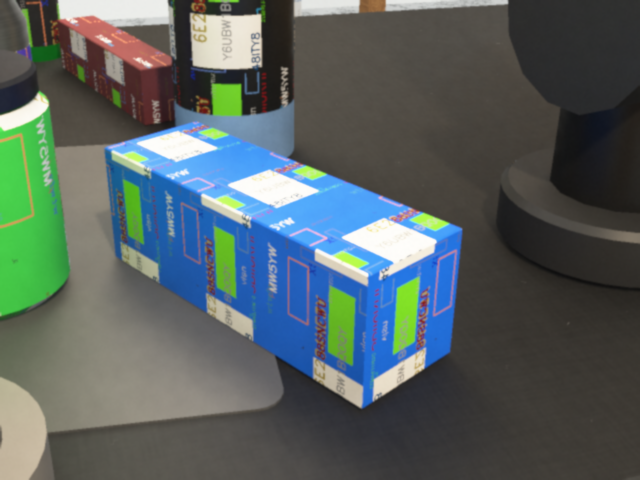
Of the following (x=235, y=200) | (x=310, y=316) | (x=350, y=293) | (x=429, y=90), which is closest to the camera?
(x=350, y=293)

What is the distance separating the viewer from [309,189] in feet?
1.375

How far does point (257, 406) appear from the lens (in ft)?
1.237

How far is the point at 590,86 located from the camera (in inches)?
17.48

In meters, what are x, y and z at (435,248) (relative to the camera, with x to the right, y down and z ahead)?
(0.050, 0.004, 0.374)

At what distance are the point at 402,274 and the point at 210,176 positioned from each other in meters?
0.122

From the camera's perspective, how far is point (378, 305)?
0.357 metres

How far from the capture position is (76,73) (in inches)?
31.84

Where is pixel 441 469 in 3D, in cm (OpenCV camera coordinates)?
(4.9, 9.2, 34.5)

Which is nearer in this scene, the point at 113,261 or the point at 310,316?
the point at 310,316

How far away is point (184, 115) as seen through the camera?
2.006ft

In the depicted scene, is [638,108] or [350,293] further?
[638,108]

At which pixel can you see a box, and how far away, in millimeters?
(119, 67), 711 millimeters

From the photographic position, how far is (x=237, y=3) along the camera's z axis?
1.843 ft

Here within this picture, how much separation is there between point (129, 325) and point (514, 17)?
26.7 cm

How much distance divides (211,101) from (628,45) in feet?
0.932

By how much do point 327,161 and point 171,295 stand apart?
0.700 feet

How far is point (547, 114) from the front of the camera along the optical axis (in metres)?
0.737
